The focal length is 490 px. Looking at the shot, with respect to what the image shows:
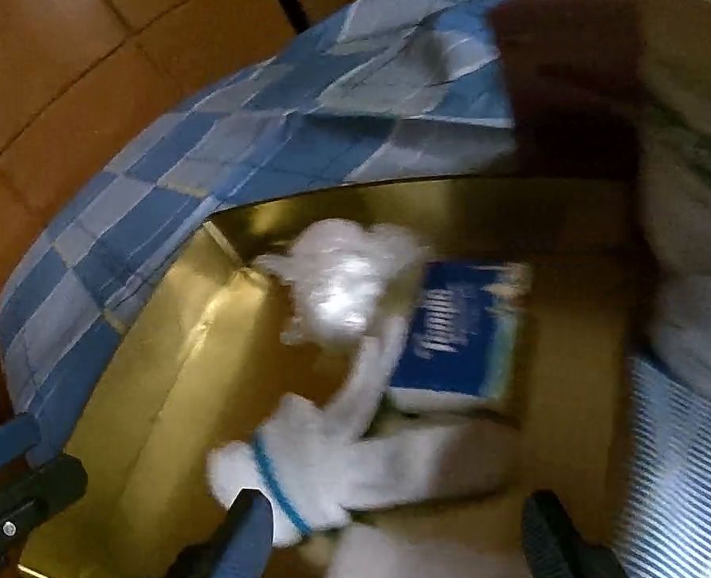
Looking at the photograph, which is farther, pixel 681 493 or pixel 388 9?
pixel 388 9

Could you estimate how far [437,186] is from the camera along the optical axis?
0.844ft

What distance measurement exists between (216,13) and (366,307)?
1067 millimetres

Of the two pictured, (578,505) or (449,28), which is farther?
(449,28)

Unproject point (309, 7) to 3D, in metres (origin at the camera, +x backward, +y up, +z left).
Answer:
(-1.147, 0.754, 0.134)

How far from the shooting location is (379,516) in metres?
0.185

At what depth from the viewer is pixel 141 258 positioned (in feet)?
1.557

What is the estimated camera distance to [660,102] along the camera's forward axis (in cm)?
12.9

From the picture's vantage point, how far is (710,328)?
0.486 ft

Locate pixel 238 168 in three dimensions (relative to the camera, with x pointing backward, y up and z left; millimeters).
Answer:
(-505, 131, 125)

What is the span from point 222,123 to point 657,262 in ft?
2.001

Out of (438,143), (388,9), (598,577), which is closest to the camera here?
(598,577)

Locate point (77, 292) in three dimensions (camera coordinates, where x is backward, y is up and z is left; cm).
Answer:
(-50.5, 0.7, 32.3)

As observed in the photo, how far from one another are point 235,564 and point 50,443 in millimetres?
355

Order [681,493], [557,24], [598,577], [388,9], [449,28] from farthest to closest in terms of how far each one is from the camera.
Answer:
[388,9] > [449,28] > [557,24] > [681,493] > [598,577]

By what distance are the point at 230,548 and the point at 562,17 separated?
253 mm

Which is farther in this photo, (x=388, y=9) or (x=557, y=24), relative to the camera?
(x=388, y=9)

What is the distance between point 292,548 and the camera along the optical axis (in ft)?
0.660

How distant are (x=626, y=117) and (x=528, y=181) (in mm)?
60

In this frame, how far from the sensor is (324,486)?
185 mm

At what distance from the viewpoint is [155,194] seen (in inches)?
22.84

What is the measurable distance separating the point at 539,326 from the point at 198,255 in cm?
23.4

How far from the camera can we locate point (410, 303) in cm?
23.4
